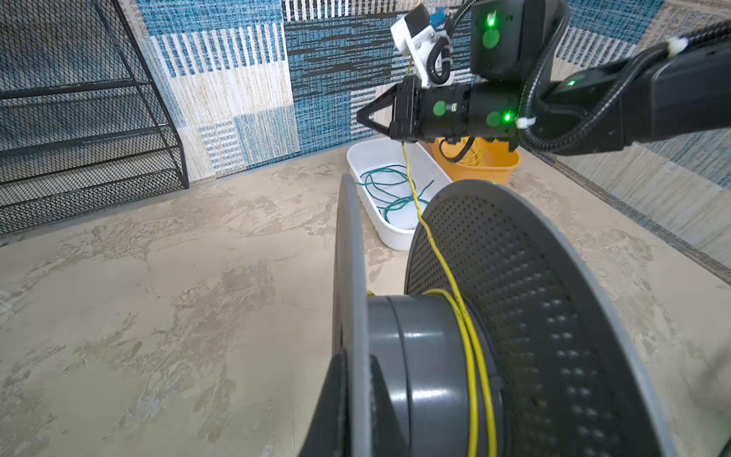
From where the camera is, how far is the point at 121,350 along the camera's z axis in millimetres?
364

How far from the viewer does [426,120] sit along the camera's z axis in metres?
0.329

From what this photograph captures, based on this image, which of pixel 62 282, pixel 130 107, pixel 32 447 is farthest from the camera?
pixel 130 107

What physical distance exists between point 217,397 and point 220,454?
0.177 ft

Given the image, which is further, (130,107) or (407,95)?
(130,107)

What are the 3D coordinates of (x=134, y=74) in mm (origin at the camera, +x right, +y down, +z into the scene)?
(-366, -228, 417)

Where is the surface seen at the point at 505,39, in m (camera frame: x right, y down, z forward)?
(0.129, -0.163, 0.250)

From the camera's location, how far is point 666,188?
561 millimetres

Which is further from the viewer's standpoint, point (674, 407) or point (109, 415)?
point (674, 407)

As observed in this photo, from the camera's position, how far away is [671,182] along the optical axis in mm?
551

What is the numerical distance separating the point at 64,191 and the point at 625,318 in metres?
0.933

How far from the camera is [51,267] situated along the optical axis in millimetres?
431

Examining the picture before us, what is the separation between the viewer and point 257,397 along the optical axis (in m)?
0.342

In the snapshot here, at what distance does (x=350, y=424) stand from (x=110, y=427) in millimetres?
410

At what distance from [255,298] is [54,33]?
44.5 cm

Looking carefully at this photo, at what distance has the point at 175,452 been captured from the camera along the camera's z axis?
12.04 inches

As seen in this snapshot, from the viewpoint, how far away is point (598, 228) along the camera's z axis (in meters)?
0.557
